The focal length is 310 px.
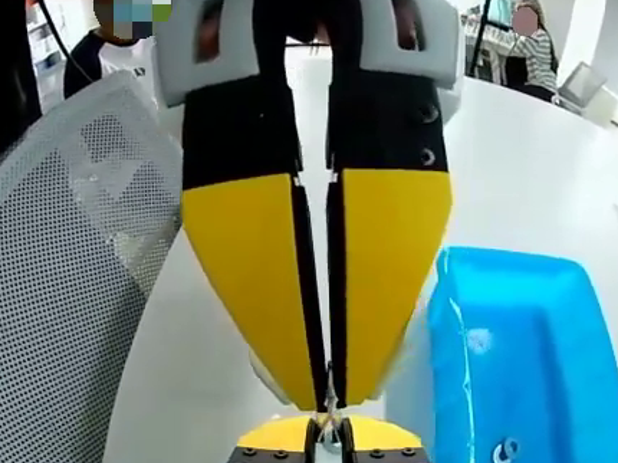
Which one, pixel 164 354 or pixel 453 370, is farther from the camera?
pixel 164 354

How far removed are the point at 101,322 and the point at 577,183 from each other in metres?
0.593

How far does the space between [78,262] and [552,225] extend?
1.487 ft

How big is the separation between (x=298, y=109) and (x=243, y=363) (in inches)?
14.44

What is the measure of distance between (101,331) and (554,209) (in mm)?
472

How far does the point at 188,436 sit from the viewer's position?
14.0cm

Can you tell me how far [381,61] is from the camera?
2.16 inches

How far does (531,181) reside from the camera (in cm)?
30.6

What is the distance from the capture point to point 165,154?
0.925 feet

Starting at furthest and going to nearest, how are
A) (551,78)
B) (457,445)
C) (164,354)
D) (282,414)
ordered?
(551,78) → (164,354) → (282,414) → (457,445)

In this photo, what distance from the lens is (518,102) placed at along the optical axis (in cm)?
53.3

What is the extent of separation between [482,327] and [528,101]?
69.0cm

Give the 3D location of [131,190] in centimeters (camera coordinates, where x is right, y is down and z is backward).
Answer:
(-16.6, -4.4, -24.9)

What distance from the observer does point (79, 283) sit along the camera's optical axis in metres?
0.190

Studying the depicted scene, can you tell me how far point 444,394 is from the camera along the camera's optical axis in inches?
5.20

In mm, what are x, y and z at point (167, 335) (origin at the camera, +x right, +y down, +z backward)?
(-102, 70, -189)

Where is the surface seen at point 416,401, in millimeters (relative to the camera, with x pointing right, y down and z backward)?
(63, 99, -150)

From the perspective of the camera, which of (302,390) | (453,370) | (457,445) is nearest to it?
(302,390)

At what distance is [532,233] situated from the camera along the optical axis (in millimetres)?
243

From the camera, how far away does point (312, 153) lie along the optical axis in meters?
0.338

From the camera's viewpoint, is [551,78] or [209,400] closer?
[209,400]

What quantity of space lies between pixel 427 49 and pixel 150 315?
230 millimetres

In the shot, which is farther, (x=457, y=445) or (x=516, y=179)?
(x=516, y=179)
